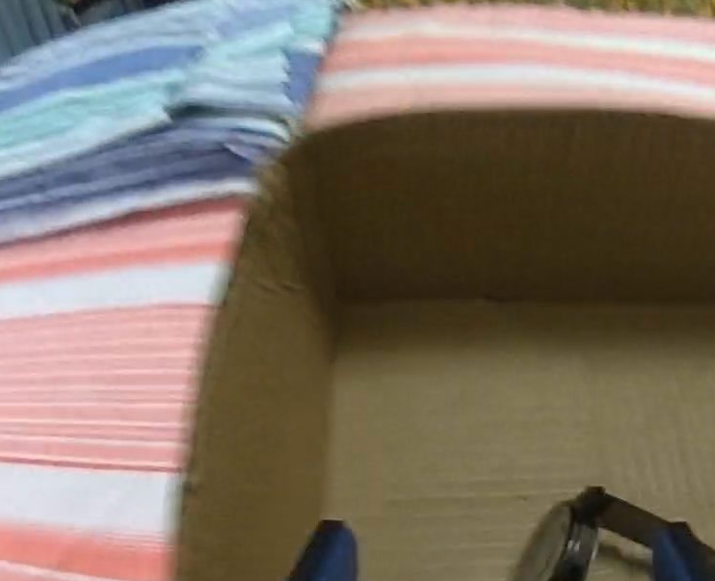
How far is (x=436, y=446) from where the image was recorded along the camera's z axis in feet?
0.67

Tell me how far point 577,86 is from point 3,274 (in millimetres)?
388

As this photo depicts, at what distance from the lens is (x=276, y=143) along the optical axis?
12.20 inches

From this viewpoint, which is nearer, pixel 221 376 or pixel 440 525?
pixel 221 376

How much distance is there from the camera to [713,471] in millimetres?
179

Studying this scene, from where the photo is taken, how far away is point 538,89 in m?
0.37

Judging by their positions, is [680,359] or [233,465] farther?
[680,359]

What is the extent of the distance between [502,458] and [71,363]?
0.663 feet

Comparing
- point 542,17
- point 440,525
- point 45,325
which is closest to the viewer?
point 440,525

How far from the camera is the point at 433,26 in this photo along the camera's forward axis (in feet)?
1.50

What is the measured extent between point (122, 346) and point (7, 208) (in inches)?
6.00

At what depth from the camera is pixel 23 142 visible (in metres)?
0.33

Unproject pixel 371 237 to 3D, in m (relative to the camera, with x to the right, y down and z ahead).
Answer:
(0.005, -0.019, 0.219)

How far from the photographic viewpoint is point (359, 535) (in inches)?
7.35

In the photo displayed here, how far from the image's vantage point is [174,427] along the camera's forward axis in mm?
230

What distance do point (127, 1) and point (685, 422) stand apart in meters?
2.17

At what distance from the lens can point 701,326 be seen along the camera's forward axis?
0.727 ft

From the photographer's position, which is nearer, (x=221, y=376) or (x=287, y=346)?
(x=221, y=376)

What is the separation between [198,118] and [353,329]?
0.502 ft

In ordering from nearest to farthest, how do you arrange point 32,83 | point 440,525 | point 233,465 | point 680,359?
point 233,465 < point 440,525 < point 680,359 < point 32,83

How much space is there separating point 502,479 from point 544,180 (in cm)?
10.4

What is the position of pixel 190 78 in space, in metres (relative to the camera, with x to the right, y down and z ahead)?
(-0.103, -0.125, 0.329)

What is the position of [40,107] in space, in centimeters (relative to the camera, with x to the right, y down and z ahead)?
(-22.8, -13.3, 36.4)
